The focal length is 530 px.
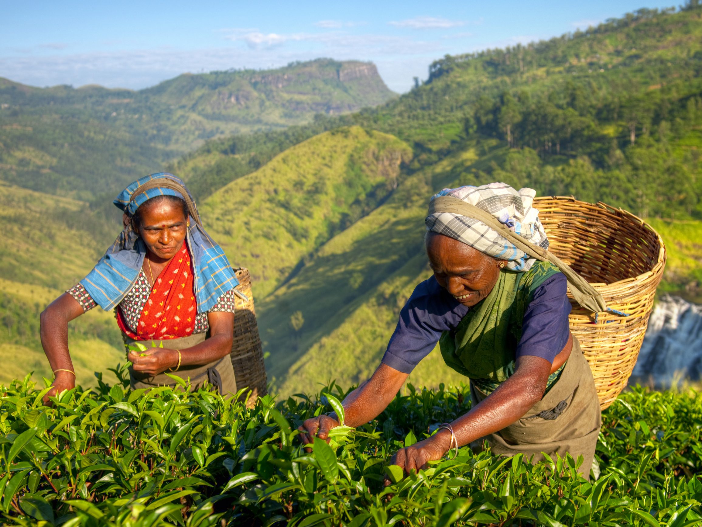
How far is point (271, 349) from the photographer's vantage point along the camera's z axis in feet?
195

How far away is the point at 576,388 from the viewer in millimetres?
1924

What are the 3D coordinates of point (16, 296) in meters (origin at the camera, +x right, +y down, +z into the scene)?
(-36.62, 3.66, 58.70)

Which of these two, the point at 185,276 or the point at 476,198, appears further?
the point at 185,276

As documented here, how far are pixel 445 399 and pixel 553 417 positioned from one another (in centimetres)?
82

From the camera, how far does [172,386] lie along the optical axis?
7.86 feet

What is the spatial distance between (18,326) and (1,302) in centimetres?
457

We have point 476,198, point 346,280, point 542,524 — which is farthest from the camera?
point 346,280

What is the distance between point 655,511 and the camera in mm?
1542

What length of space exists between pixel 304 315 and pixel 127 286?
5740cm

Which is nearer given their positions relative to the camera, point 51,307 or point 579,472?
point 579,472

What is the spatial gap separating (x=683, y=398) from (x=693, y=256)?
3497 cm

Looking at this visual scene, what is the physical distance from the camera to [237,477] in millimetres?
1226

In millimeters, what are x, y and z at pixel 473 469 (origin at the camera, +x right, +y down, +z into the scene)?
(314, 530, 1371)

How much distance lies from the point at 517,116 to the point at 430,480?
63645 mm

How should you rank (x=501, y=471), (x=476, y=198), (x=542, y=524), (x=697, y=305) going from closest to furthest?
(x=542, y=524), (x=501, y=471), (x=476, y=198), (x=697, y=305)

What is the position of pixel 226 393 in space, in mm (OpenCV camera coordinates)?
(-577, 602, 2477)

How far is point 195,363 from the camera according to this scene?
7.53ft

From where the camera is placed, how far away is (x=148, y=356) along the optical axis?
2.03 metres

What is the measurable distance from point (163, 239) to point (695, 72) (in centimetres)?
7913

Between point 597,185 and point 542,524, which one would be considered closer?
point 542,524

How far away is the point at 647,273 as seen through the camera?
2.34 m

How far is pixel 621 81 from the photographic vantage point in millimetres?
73612
